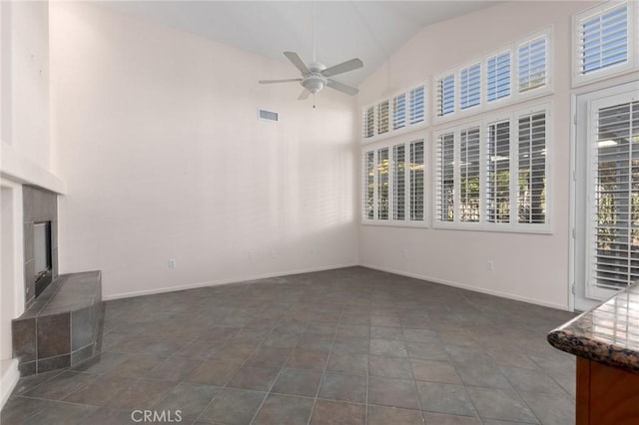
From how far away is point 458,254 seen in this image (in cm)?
459

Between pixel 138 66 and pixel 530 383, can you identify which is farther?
pixel 138 66

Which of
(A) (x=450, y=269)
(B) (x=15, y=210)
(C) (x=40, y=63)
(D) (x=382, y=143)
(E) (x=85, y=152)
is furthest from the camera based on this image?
(D) (x=382, y=143)

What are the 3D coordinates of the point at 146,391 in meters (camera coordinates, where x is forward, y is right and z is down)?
(1.99, -1.19, 1.23)

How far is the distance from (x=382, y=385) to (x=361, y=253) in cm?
439

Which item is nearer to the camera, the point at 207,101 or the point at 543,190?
the point at 543,190

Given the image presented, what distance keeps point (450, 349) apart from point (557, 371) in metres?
0.74

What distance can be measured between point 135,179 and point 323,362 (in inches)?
146

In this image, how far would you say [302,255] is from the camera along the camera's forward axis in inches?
227

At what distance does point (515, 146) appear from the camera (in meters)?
3.94

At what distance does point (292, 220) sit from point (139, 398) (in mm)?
3929

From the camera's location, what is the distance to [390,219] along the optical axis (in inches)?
225

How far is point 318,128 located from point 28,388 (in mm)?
5303

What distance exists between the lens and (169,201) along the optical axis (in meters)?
4.46

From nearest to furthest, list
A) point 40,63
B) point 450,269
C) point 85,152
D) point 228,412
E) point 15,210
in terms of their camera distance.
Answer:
point 228,412
point 15,210
point 40,63
point 85,152
point 450,269

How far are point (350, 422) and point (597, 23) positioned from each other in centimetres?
469

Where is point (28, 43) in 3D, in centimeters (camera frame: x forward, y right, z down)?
(271, -272, -158)

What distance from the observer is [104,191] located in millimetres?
4023

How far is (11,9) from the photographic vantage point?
231cm

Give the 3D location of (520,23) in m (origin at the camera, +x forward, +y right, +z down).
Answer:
(3.86, 2.67, -2.51)

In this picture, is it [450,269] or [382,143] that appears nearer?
[450,269]

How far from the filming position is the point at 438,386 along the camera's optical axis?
6.68 feet

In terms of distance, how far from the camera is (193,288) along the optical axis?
4578 mm
